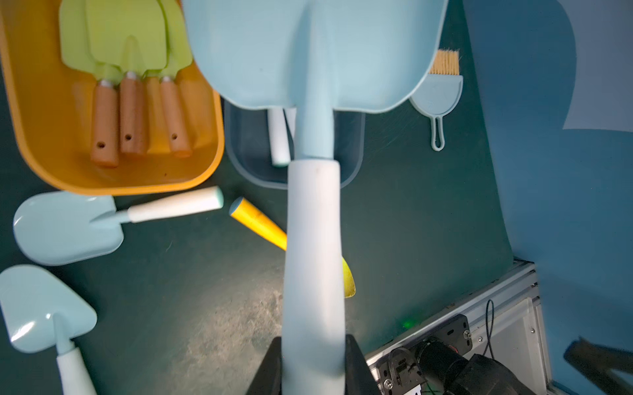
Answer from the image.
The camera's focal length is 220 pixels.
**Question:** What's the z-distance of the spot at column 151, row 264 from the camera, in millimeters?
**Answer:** The spot at column 151, row 264 sits about 272 millimeters away.

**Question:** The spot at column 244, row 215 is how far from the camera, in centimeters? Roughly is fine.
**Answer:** 27 centimeters, roughly.

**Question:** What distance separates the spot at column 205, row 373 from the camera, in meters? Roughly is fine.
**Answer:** 0.29 meters, roughly.

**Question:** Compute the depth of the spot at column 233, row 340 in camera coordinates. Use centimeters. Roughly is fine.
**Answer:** 30 centimeters from the camera.

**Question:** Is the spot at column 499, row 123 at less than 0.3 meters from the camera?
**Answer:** No.

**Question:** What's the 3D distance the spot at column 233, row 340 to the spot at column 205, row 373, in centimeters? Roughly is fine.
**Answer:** Just about 5 centimeters.

